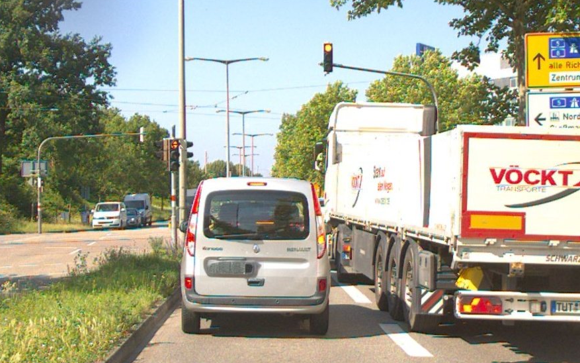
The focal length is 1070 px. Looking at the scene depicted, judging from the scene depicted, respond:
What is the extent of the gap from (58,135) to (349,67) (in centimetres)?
4659

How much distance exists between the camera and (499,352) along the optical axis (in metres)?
11.2

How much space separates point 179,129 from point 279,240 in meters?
19.8

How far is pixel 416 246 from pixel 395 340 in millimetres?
1271

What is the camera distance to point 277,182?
12.3m

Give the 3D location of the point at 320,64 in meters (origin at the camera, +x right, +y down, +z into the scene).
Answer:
(0.91, -3.31, 31.80)

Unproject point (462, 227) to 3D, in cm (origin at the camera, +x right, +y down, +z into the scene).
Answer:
(164, 42, 1019)

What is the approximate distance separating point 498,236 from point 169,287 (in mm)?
7170

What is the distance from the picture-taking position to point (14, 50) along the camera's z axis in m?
77.4

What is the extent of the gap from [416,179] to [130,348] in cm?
409

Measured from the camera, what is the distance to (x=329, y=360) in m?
10.4

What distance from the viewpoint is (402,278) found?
557 inches

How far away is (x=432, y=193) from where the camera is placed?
33.6ft

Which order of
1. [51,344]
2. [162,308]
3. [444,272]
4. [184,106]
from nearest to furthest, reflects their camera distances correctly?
[51,344]
[444,272]
[162,308]
[184,106]

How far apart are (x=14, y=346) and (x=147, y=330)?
10.9 ft

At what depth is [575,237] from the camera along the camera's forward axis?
10202 millimetres

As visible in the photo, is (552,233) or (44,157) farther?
(44,157)

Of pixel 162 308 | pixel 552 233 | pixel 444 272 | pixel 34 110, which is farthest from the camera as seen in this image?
pixel 34 110

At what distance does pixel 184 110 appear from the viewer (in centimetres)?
3160

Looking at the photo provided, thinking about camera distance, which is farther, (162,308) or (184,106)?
(184,106)

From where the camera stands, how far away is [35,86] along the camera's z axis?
3084 inches

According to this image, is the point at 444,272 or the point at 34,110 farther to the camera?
the point at 34,110

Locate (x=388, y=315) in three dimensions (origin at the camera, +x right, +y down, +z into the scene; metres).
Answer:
(1.36, 1.76, 14.68)
